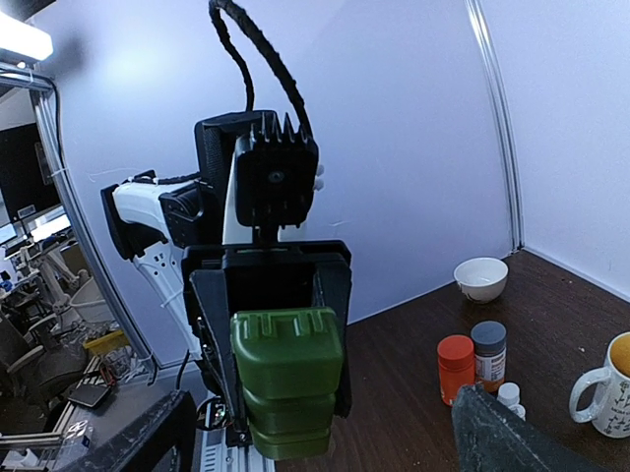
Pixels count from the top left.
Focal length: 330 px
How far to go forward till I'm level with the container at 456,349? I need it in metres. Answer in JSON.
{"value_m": 0.248}
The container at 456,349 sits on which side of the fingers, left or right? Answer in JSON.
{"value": "right"}
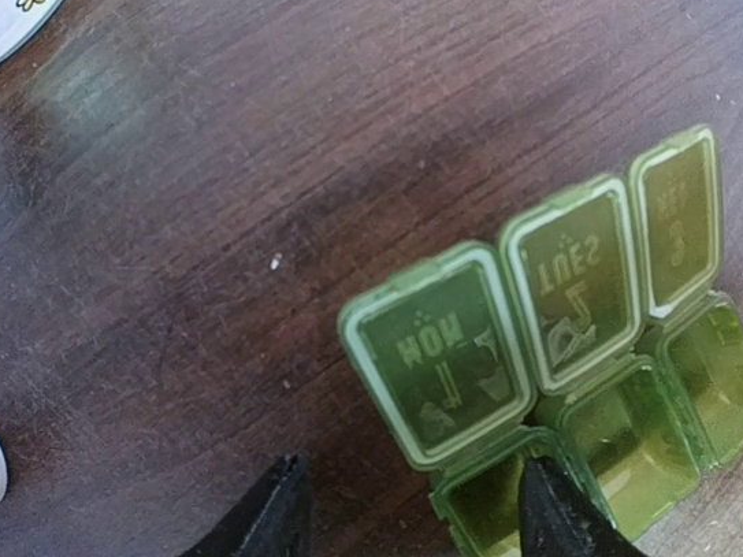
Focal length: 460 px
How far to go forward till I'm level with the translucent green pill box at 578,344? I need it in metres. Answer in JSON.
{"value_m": 0.009}
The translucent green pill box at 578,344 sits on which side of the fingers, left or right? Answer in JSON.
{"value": "right"}
